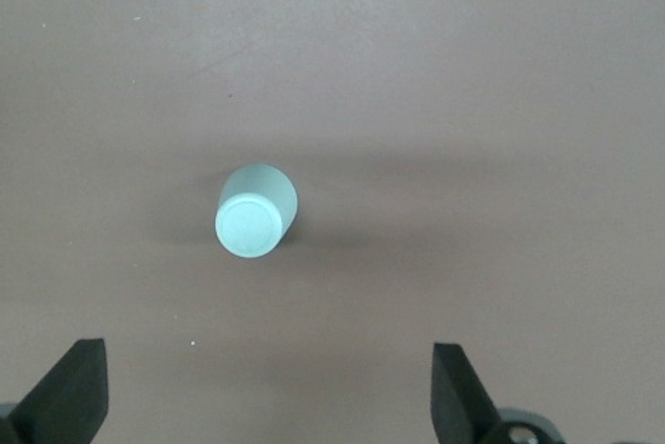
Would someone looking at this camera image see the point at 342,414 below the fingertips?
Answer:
Yes.
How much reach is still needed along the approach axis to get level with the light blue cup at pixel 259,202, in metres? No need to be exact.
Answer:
0.29 metres.
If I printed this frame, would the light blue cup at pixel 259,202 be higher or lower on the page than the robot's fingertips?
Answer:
Higher.
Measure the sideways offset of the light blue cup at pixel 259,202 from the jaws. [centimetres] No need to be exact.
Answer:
3 centimetres left.
